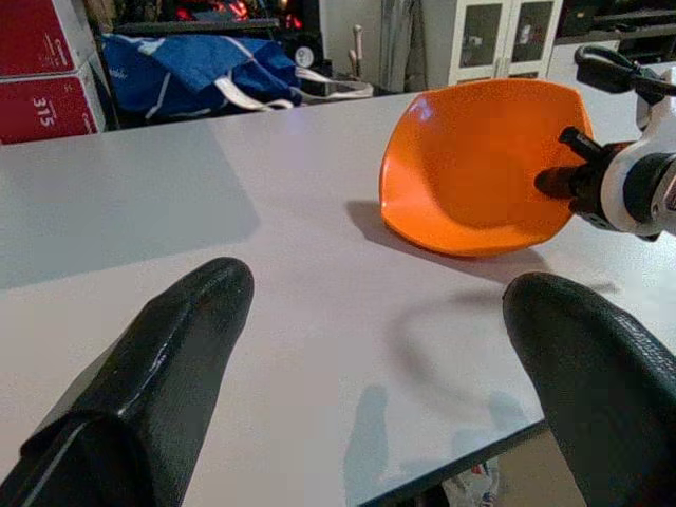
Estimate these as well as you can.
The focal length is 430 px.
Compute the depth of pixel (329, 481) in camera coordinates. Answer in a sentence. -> The scene depth at pixel (329, 481) is 21.0 cm.
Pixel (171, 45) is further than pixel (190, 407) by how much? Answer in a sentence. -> The distance from the camera to pixel (171, 45) exceeds that to pixel (190, 407) by 74.8 cm.
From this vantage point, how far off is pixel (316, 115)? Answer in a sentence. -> From where the picture was taken, pixel (316, 115) is about 78.7 cm away.
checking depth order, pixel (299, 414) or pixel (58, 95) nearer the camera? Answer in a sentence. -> Comparing pixel (299, 414) with pixel (58, 95), the nearer to the camera is pixel (299, 414).
